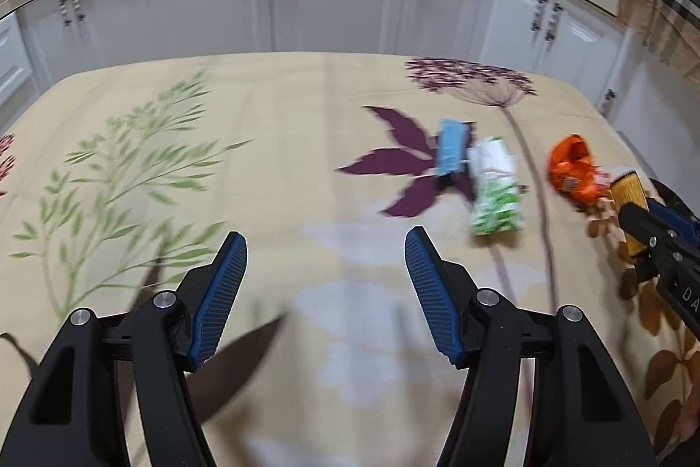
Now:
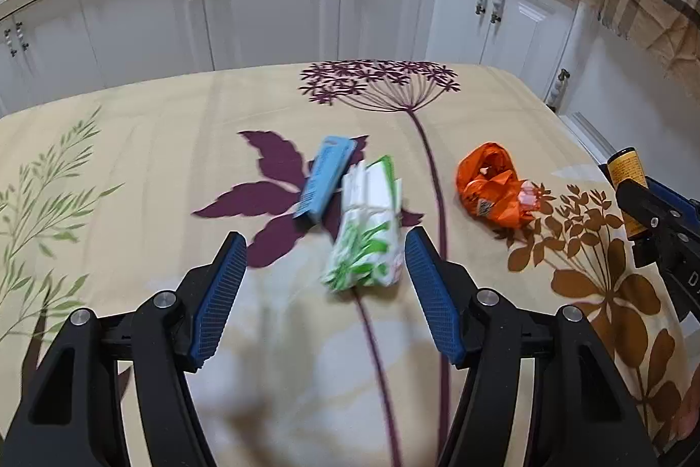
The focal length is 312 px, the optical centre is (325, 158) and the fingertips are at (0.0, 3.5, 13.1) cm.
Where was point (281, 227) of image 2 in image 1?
[424, 185]
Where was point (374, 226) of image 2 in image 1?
[506, 185]
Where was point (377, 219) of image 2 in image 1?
[506, 181]
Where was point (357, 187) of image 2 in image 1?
[489, 155]
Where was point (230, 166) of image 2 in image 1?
[363, 133]
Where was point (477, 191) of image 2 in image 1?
[567, 170]
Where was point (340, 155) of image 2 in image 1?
[460, 133]
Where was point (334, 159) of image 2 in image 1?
[457, 136]
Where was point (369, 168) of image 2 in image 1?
[492, 143]
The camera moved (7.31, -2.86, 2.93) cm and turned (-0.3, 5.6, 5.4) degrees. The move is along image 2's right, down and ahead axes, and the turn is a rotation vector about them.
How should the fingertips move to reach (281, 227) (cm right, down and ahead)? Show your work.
Match in image 1: (424, 185)
Lens distortion: small
Without the rotation = (424, 185) rotated by (0.3, -5.6, -5.4) degrees = (393, 175)
Disparity in x = 393 − 281 = 112 px
Pixels from centre = 393 − 325 = 68 px
Depth = (focal length × move right − pixels from centre × move ahead) / disparity = (312 × 7.31 − 68 × 2.93) / 112 = (2280.72 − 199.24) / 112 = 2081.48 / 112 = 18.6 cm
Right of the camera = (x − centre x) × depth / focal length = (281 − 325) × 18.6 / 312 = -2.6 cm
Down from the camera = (y − centre y) × depth / focal length = (227 − 158) × 18.6 / 312 = 4.1 cm
Offset = (right, down, depth) − fingertips = (-2.6, 4.1, 18.6) − (0.0, 3.5, 13.1) = (-2.6, 0.6, 5.5) cm
Between the fingers? no
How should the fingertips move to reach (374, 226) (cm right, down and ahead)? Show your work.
Match in image 1: (506, 185)
Lens distortion: too large to triangulate
Estimated depth ≈ 15.3 cm
Right of the camera = (x − centre x) × depth / focal length = (374 − 325) × 15.3 / 312 = 2.4 cm
Down from the camera = (y − centre y) × depth / focal length = (226 − 158) × 15.3 / 312 = 3.3 cm
Offset = (right, down, depth) − fingertips = (2.4, 3.3, 15.3) − (0.0, 3.5, 13.1) = (2.4, -0.2, 2.2) cm
Between the fingers? no
